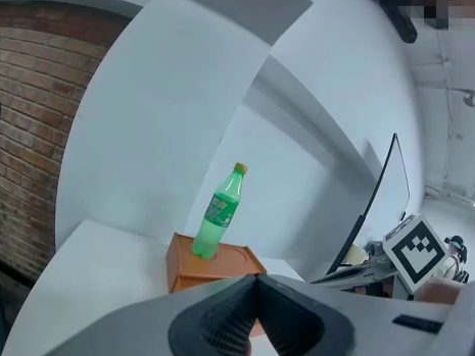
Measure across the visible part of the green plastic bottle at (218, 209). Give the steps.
True size ≈ 5.3 cm
Opposite edges: (209, 205), (231, 215)
Size in pixels = √((231 − 209)² + (215 − 205)²) = 24 px
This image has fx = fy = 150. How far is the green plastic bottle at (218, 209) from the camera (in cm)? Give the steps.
Distance = focal length × true size / size in pixels = 150 × 5.3 / 24 = 33.1 cm
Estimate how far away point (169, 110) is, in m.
0.336
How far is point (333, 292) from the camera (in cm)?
6.8
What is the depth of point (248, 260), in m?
0.438
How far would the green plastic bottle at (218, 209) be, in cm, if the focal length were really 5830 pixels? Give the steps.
Distance = focal length × true size / size in pixels = 5830 × 5.3 / 24 = 1287.5 cm
